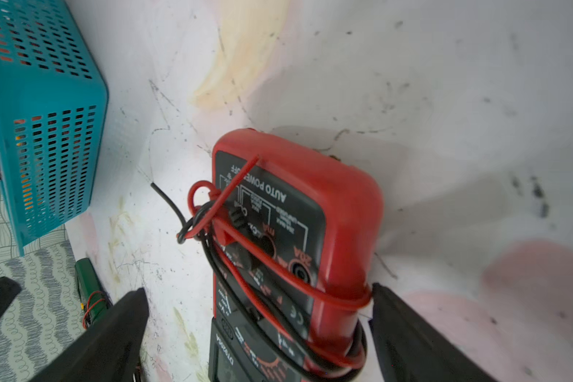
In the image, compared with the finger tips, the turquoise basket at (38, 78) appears higher.
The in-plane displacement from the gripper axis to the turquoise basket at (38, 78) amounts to 8 inches to the left and 2 inches up.
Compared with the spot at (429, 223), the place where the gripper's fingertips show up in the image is lower.
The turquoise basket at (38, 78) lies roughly 11 inches from the fingertips.
